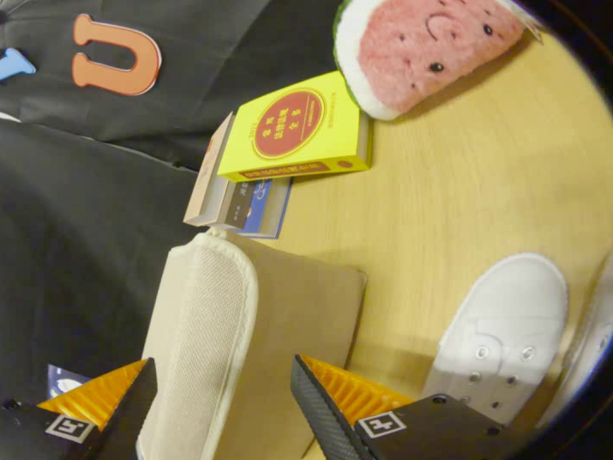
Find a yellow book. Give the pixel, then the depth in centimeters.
(303,128), 35.2 centimetres
